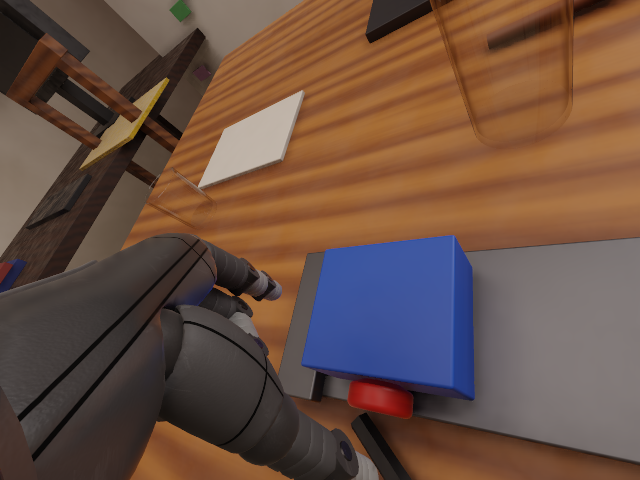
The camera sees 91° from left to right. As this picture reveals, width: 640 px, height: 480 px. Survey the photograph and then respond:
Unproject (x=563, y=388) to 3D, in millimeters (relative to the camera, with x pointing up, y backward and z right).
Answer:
(-82, -174, 134)

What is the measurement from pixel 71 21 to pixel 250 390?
10.829 ft

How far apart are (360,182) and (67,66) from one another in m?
1.174

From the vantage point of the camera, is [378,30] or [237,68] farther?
[237,68]

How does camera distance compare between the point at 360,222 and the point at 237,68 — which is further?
the point at 237,68

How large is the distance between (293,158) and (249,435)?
0.438m

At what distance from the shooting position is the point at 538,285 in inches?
8.04

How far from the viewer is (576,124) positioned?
0.842 feet

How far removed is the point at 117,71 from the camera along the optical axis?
253.1 cm

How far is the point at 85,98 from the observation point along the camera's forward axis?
4.786 ft

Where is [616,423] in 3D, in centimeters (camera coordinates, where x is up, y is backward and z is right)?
(-9.1, -15.7, 14.7)

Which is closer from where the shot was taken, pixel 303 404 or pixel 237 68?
pixel 303 404

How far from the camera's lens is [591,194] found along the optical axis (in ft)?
0.741

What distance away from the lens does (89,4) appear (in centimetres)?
241.9

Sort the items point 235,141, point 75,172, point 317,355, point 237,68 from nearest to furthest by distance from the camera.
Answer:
point 317,355, point 235,141, point 237,68, point 75,172

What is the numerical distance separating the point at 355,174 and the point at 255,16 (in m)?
1.410

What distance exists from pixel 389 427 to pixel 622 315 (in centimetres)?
15.9

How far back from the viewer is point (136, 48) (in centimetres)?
267.7

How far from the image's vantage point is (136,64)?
266.2 centimetres

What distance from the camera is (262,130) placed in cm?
57.0

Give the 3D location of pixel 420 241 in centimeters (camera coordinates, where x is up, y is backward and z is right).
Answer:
(-0.1, -20.9, 6.6)

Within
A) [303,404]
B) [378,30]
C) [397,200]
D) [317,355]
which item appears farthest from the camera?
[378,30]

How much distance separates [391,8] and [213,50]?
55.34 inches
